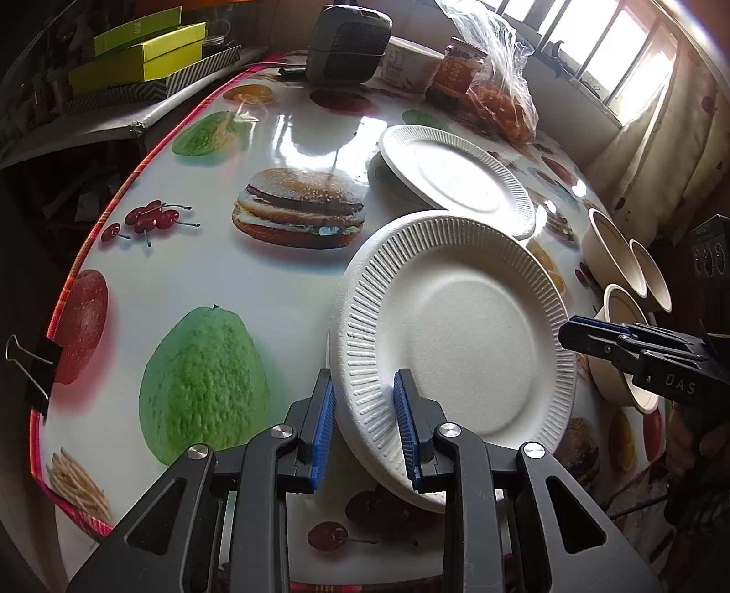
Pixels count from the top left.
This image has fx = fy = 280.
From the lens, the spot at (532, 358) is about 160mm away.
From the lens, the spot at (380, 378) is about 121mm away.
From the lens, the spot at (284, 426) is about 80mm away.
